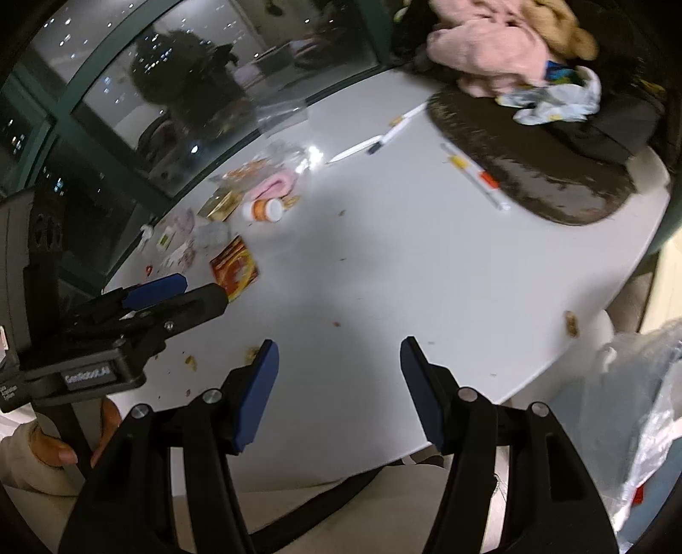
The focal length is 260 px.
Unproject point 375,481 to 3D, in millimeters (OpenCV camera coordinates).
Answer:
(43, 227, 233)

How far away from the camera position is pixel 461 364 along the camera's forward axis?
0.812 feet

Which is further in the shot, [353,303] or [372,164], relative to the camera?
[372,164]

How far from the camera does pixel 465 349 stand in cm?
25.3

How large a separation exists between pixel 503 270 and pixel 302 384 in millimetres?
284

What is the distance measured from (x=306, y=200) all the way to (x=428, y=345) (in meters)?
0.316

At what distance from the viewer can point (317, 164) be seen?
47.9 cm

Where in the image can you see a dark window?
[128,85]

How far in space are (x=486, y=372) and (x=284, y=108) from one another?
69.0 cm

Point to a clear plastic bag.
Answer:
(639, 405)

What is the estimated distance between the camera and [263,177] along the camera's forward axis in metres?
0.451

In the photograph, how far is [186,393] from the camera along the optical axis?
373mm

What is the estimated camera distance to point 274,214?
435 millimetres

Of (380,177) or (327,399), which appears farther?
(380,177)

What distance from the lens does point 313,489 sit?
23.7cm

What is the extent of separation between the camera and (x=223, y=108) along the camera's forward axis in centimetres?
54.5

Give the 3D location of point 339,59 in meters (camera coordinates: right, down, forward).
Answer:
(0.004, -0.635, 0.543)

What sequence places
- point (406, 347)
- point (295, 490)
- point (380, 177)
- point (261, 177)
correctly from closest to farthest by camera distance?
point (406, 347) < point (295, 490) < point (380, 177) < point (261, 177)

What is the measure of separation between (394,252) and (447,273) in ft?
0.252
